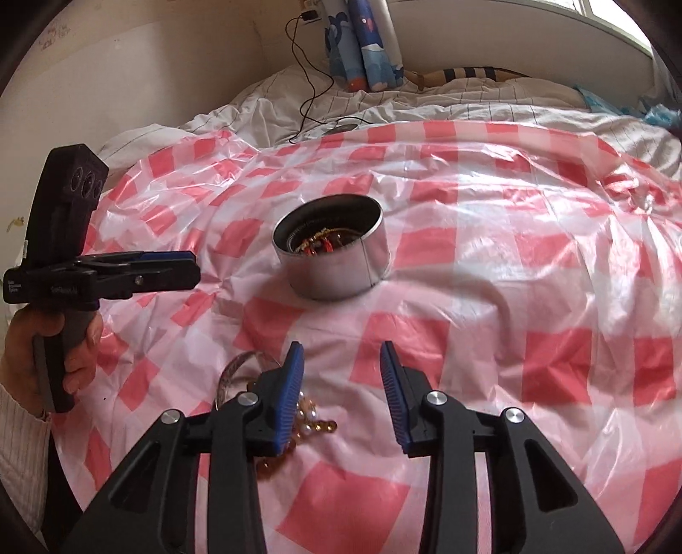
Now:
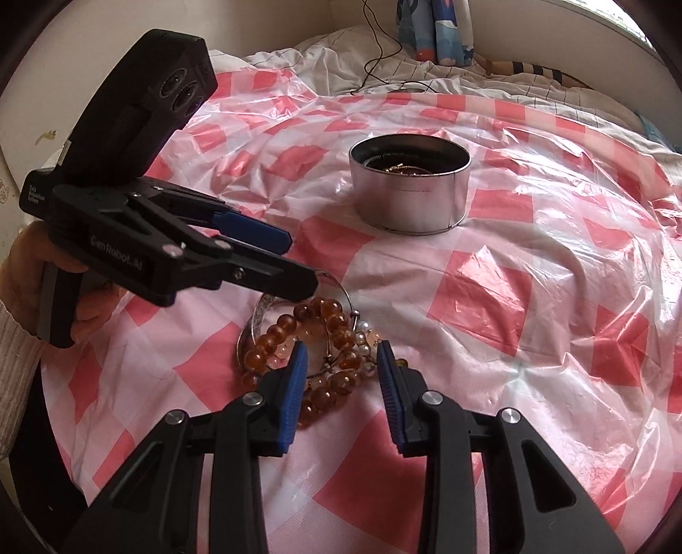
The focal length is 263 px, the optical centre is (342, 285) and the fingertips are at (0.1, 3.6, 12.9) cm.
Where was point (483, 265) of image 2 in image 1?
[399, 322]
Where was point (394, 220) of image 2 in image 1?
[319, 292]
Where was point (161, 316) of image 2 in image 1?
[148, 401]
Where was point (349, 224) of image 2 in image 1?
[283, 300]
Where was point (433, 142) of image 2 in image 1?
[351, 201]
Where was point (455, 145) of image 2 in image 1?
[371, 198]
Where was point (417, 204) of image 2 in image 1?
[336, 275]
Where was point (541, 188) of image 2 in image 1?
[469, 213]
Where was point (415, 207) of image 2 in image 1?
[335, 278]
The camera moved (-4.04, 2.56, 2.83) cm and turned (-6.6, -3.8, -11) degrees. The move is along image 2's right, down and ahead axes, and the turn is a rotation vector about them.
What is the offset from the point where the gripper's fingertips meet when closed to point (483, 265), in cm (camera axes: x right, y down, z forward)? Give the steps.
In image 1: (399, 322)
Lens distortion: too large to triangulate
Depth: about 14.6 cm
Right of the camera: about 8.7 cm
Down from the camera: about -1.3 cm
Offset = (right, down, depth) - fingertips = (8.7, -1.3, 14.6) - (0.1, 3.6, 12.9) = (8.6, -4.9, 1.7) cm
If I closed now, would that point be between the fingertips? no
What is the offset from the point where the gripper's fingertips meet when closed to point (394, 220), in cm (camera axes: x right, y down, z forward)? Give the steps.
In image 1: (319, 292)
Lens distortion: small
Without the rotation = (319, 292) rotated by (6.6, 3.8, 11) degrees = (338, 259)
Disparity in x = 338 - 394 = -56 px
Pixels from centre = 338 - 342 = -4 px
Depth = (focal length * move right - pixels from centre * move ahead) / disparity = (263 * (-4.04) - (-4) * 2.83) / (-56) = (-1062.52 - (-11.32)) / (-56) = -1051.2 / (-56) = 18.8 cm
Right of the camera: about 3.8 cm
Down from the camera: about -4.8 cm
Offset = (right, down, depth) - fingertips = (3.8, -4.8, 18.8) - (0.1, 3.6, 12.9) = (3.7, -8.4, 5.9) cm
If I closed now, would that point be between the fingertips? no
